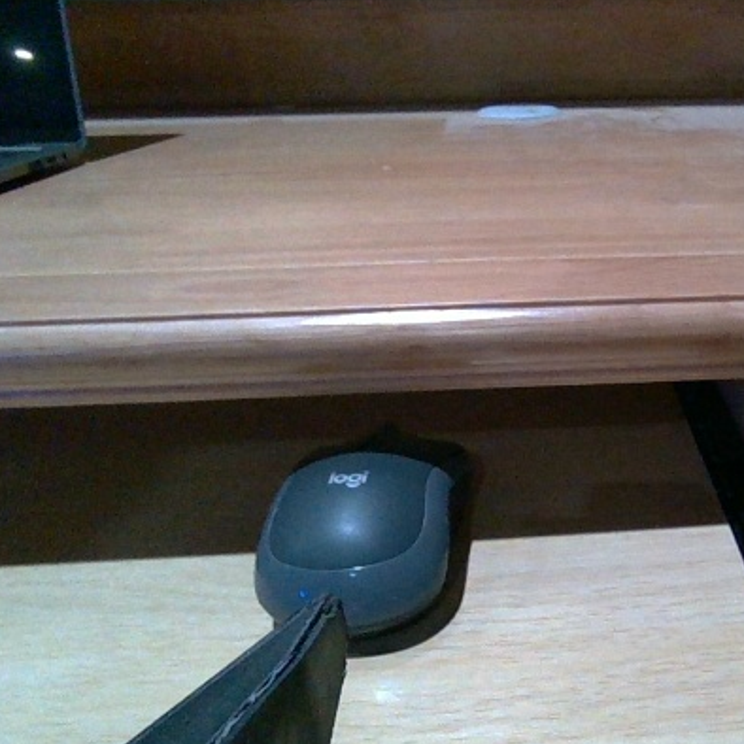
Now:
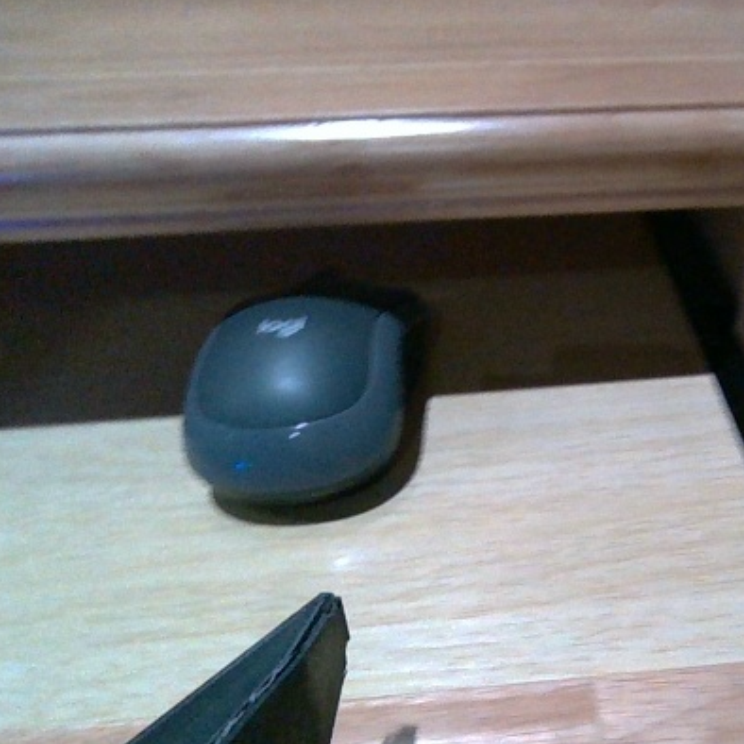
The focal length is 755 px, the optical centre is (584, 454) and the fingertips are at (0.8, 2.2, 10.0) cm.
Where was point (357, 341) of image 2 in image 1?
[411, 493]
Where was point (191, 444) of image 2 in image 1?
[260, 581]
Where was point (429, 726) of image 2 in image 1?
out of view
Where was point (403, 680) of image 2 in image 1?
out of view
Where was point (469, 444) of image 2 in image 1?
[507, 586]
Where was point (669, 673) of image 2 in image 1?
out of view
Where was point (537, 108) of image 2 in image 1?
[575, 299]
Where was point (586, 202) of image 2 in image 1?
[616, 375]
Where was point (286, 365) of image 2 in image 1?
[349, 513]
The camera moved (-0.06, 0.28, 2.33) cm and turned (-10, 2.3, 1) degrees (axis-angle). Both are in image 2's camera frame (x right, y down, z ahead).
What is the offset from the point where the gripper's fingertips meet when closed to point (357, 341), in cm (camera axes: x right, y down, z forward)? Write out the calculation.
Same point in image 1: (411, 493)
Lens distortion: small
With the camera's turn undone = (411, 493) rotated by (10, -2.3, -1) degrees = (377, 364)
Parallax in y = 364 - 341 = 23 px
Pixels from centre = 364 - 454 = -90 px
Depth = (focal length * move down - pixels from centre * move ahead) / parallax = (755 * 0.28 - (-90) * 2.33) / 23 = (211.4 - (-209.7)) / 23 = 421.1 / 23 = 18.3 cm
Right of the camera = (x - centre x) * depth / focal length = (357 - 584) * 18.3 / 755 = -5.5 cm
Down from the camera = (y - centre y) * depth / focal length = (341 - 454) * 18.3 / 755 = -2.7 cm
From the fingertips = (right, down, depth) - fingertips = (-5.5, -2.7, 18.3) - (0.8, 2.2, 10.0) = (-6.3, -4.9, 8.3) cm
Between the fingers? no
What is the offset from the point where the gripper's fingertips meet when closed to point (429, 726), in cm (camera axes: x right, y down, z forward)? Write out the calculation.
Same point in image 1: out of view, so can't triangulate
Estimated depth ≈ 12.9 cm
Right of the camera = (x - centre x) * depth / focal length = (429 - 584) * 12.9 / 755 = -2.6 cm
Down from the camera = (y - centre y) * depth / focal length = (726 - 454) * 12.9 / 755 = 4.6 cm
From the fingertips = (right, down, depth) - fingertips = (-2.6, 4.6, 12.9) - (0.8, 2.2, 10.0) = (-3.4, 2.4, 2.9) cm
Between the fingers? no
